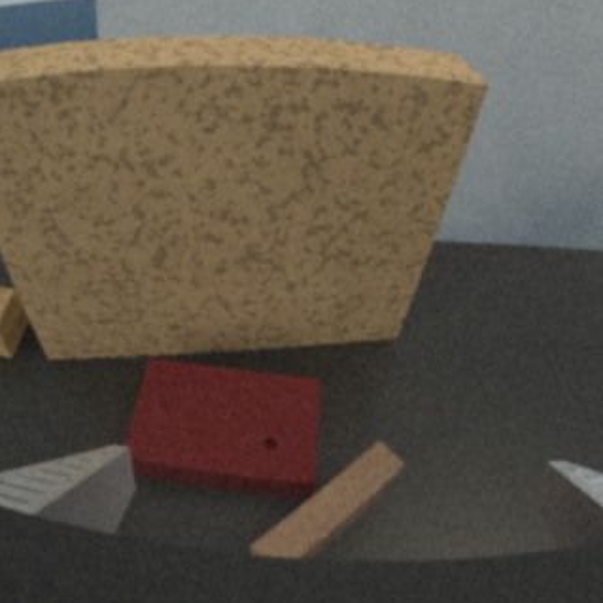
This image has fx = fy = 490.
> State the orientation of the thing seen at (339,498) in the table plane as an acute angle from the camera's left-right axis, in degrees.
41°
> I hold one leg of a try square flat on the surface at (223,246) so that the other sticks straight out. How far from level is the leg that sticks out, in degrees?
0°
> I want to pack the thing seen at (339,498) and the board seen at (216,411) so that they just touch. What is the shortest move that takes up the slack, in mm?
5 millimeters
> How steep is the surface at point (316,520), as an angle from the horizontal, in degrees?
0°
